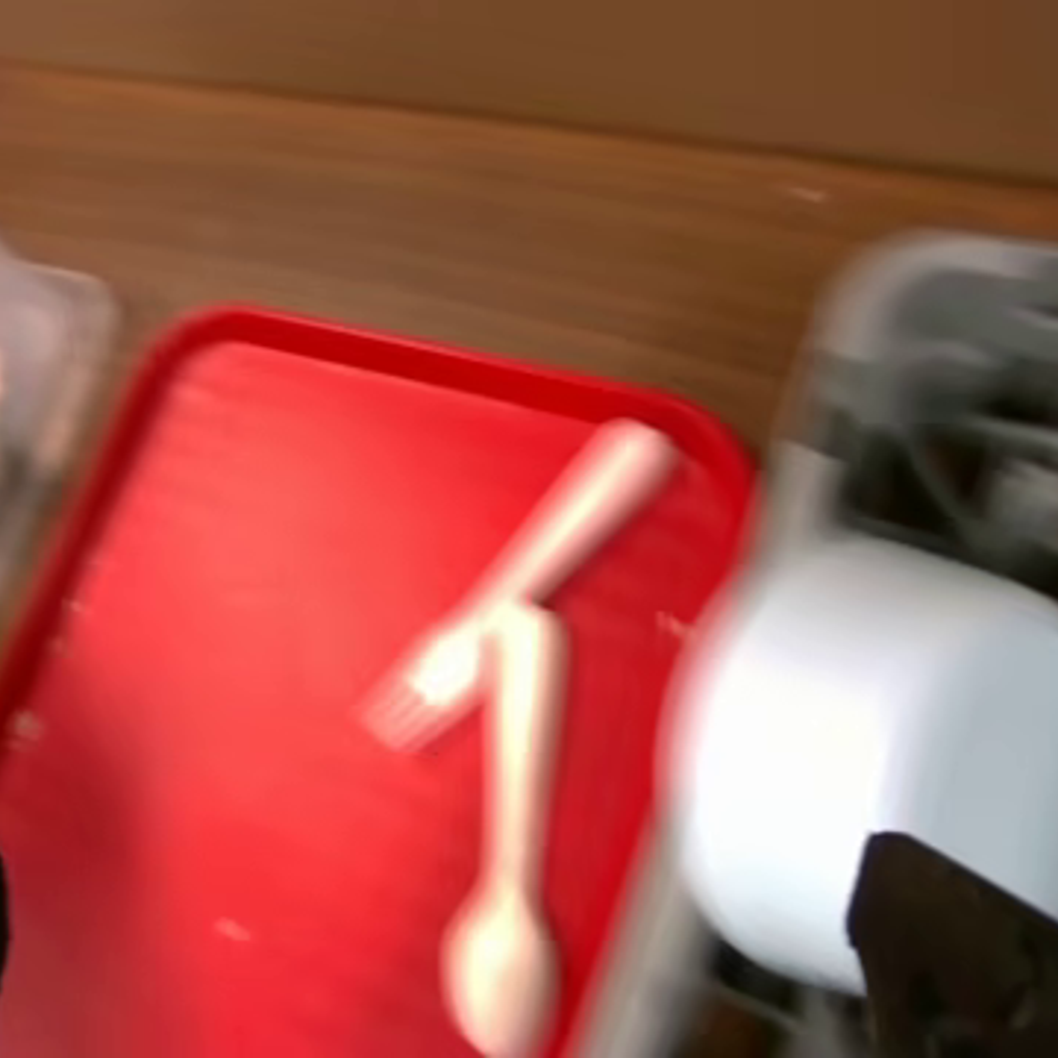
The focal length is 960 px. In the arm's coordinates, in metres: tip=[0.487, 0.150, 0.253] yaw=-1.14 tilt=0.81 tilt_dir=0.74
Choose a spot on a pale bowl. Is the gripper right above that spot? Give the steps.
Pale bowl: pixel (921, 768)
Where the gripper would land: (663, 863)
Offset right in the picture ≈ 0.065 m
Offset up in the picture ≈ 0.020 m
Picture right, in the arm's axes = (cos(yaw), sin(yaw)) = (cos(-1.14), sin(-1.14)) = (0.418, -0.909)
Picture up, in the arm's axes = (-sin(yaw), cos(yaw)) = (0.909, 0.418)
Move = offset right · picture right + offset up · picture up = 0.065 · (0.418, -0.909) + 0.020 · (0.909, 0.418) = (0.045, -0.051) m
Target = tip + move = (0.487, 0.150) + (0.045, -0.051) = (0.532, 0.099) m
Distance to move = √(0.045² + (-0.051)²) = 0.068 m
Lined up (within 0.02 m)? 0.068 ≥ 0.02, so no
